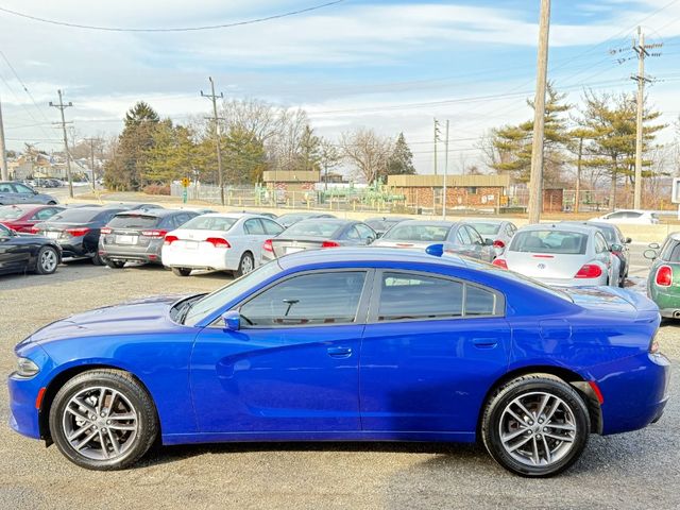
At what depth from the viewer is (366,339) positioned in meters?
3.98

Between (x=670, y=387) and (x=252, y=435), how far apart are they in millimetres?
4192

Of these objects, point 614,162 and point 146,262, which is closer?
point 146,262

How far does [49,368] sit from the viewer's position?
4055mm

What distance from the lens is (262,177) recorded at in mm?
77625

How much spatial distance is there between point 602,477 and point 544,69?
16.9 metres

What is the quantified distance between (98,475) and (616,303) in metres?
3.82

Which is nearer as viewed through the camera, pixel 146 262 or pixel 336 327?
pixel 336 327

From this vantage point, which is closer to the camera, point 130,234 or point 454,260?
point 454,260

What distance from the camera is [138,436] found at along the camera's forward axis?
4.05 m

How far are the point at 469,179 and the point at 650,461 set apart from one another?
58.7 meters

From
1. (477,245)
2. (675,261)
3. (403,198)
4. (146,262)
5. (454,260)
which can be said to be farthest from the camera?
(403,198)

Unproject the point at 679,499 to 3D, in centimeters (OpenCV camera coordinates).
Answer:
(207, 149, 373)

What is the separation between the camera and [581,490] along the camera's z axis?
3.86 meters

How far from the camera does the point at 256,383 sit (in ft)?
13.1

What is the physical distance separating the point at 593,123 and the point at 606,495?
61.8m

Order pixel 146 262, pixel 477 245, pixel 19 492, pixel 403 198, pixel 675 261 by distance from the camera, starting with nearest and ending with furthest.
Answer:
pixel 19 492, pixel 675 261, pixel 477 245, pixel 146 262, pixel 403 198

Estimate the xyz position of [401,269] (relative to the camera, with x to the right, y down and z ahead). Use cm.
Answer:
(42, 10, 422)

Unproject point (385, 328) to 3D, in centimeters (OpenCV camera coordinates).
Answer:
(30, 49, 403)

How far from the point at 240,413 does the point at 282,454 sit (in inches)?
21.0

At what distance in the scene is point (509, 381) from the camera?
4.03m

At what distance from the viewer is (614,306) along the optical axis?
174 inches

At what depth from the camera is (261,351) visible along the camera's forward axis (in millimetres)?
3980
